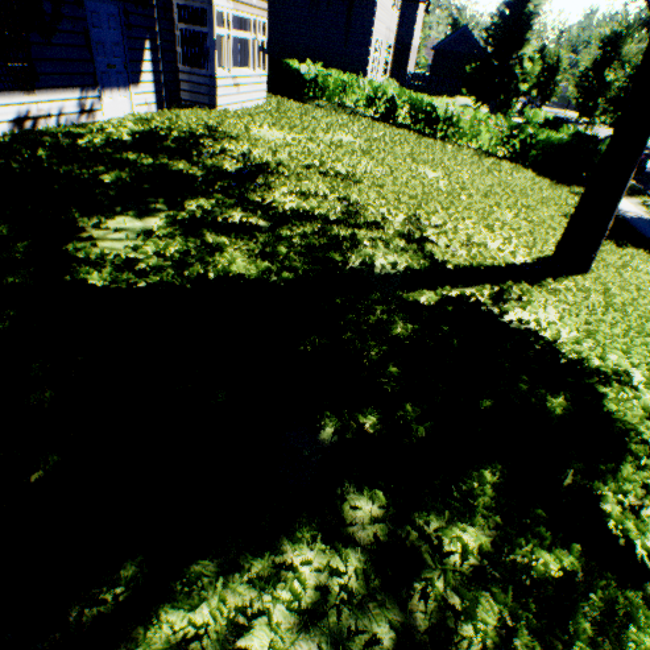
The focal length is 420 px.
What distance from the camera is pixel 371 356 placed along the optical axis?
4.34 metres

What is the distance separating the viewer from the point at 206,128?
430 inches

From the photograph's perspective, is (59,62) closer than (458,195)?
Yes

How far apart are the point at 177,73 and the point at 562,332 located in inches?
496

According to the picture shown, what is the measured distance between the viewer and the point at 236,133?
37.6ft

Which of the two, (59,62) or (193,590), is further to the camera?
(59,62)

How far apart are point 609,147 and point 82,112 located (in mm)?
10833

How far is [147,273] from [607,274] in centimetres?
935

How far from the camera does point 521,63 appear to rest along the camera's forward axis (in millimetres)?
38491

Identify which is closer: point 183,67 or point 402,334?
point 402,334

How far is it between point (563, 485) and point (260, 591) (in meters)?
2.75

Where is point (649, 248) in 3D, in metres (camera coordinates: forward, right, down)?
(11.98, 9.50, -2.22)

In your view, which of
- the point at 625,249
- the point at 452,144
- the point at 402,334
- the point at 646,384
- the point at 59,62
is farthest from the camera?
the point at 452,144

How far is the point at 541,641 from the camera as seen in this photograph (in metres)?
2.40

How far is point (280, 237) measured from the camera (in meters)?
6.41

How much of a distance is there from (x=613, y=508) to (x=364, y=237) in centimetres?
520

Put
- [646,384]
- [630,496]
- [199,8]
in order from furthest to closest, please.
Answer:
[199,8], [646,384], [630,496]

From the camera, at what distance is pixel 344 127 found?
16479 millimetres

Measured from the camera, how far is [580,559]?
288cm

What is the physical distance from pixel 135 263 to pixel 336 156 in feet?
27.7

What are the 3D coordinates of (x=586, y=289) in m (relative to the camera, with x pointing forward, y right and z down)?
(7.97, 5.08, -0.68)

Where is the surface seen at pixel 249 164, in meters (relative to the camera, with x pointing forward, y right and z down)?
(9.55, -1.60, -3.47)

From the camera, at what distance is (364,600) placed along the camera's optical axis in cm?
242
